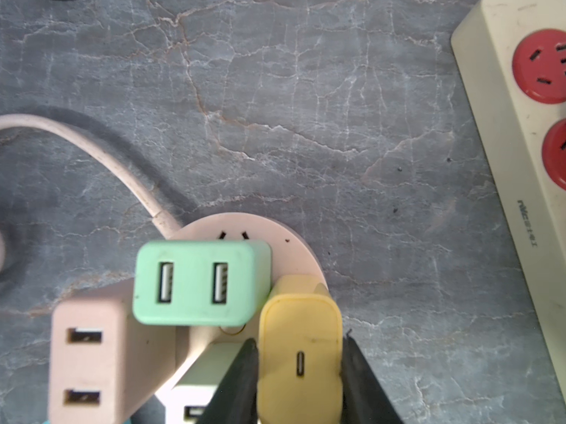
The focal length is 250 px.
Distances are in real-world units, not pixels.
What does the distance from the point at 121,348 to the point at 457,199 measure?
181mm

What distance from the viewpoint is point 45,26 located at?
18.4 centimetres

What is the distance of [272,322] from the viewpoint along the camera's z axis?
0.082 m

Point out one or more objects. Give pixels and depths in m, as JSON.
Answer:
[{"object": "mint-green two-port plug", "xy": [200, 283], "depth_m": 0.087}, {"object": "yellow plastic charger plug", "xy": [300, 382], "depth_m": 0.079}, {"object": "pink two-port plug", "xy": [91, 360], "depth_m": 0.088}, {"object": "long cream power strip", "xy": [529, 185], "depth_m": 0.129}]

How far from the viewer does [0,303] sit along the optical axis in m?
0.173

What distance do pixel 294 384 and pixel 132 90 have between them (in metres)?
0.189

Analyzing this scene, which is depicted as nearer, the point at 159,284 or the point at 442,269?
the point at 159,284

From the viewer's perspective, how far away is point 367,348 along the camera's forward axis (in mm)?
151

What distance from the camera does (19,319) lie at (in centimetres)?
17.1

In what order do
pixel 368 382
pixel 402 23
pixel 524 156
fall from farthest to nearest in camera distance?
pixel 402 23, pixel 524 156, pixel 368 382

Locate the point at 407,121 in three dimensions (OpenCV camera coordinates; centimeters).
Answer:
(7.9, -5.3, 15.8)

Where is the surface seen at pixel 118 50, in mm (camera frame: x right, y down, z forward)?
(-111, -102, 178)

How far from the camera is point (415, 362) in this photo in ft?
0.485

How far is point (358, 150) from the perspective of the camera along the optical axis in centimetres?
15.9

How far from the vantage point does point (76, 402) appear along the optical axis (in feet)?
0.288

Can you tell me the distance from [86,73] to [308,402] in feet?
0.732

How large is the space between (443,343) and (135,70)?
25.5 cm

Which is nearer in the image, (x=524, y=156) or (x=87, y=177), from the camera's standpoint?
(x=524, y=156)
